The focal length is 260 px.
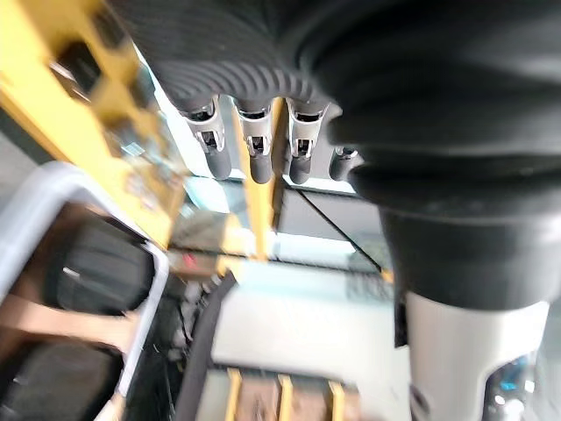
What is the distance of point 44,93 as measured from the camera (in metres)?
0.56

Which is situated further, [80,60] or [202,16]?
[80,60]

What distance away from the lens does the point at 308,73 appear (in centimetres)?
6.8

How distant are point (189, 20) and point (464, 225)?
0.08 metres

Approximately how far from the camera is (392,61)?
5.5cm

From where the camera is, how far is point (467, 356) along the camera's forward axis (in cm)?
6.3

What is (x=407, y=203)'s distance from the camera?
0.200 ft

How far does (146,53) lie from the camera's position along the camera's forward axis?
0.258ft

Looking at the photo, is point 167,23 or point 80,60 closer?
point 167,23

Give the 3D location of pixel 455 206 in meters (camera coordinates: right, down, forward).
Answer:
(0.035, -0.003, 0.055)

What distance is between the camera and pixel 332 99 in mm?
70

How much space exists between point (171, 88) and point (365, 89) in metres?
0.07

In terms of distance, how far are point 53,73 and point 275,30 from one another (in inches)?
31.20

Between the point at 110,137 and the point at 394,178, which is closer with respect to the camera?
the point at 394,178

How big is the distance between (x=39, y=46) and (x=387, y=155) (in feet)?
2.65

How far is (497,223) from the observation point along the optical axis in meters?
0.05

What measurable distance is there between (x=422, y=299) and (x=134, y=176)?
1060 mm

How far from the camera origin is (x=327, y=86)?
0.07 metres

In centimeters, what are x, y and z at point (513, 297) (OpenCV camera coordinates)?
(4.8, 1.6, 5.7)

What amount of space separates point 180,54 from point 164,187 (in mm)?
1225

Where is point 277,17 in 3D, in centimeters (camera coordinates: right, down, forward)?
(-0.3, -4.5, 5.8)
